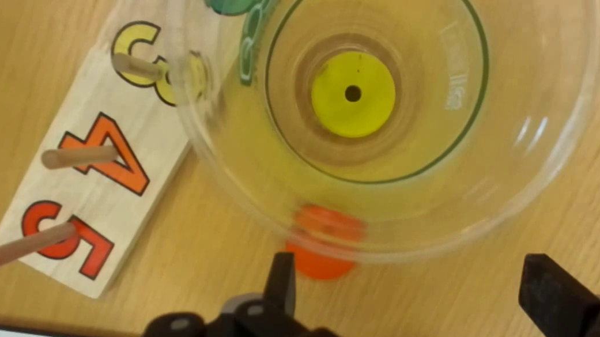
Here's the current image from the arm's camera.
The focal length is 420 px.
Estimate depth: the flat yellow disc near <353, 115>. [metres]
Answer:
0.188
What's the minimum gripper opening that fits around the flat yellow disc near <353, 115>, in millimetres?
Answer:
37
